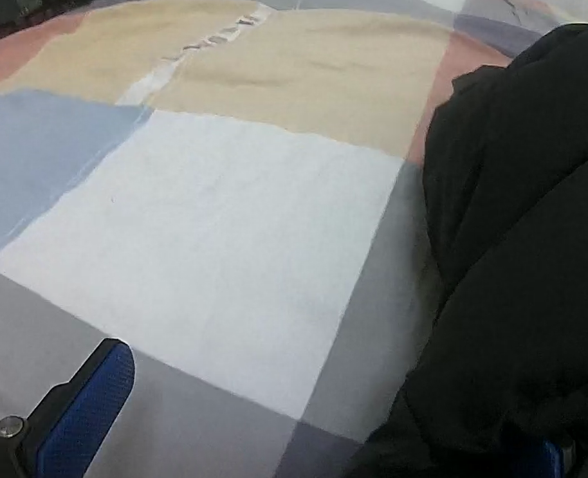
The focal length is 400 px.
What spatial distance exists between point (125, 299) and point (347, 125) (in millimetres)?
189

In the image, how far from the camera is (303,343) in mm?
165

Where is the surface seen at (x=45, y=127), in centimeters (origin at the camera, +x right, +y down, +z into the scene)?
(-21.0, -9.2, 27.8)

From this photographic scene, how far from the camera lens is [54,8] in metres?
1.11

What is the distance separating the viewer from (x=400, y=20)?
417mm

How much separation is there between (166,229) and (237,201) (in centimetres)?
4.3

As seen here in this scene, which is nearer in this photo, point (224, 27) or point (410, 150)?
point (410, 150)

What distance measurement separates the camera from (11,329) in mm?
160

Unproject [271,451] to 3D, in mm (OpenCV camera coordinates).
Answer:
(-9, 80, 134)

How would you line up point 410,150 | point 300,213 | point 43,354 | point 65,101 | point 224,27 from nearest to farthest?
1. point 43,354
2. point 300,213
3. point 410,150
4. point 65,101
5. point 224,27

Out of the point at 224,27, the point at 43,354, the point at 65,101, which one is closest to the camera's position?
the point at 43,354

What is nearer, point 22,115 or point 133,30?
point 22,115

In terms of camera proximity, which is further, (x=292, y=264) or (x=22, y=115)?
(x=22, y=115)

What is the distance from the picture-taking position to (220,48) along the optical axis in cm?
35.7

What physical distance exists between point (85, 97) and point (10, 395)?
0.875 feet

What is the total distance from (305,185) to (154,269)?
0.10 metres

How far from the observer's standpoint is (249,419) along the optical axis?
5.58 inches

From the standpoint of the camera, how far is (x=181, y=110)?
11.24 inches

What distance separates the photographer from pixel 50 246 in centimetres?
20.0

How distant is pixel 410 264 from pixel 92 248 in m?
0.17

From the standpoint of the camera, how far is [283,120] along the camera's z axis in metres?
0.28

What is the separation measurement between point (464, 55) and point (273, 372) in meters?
0.38

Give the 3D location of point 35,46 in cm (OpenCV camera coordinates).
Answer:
(-35.4, -25.7, 40.6)
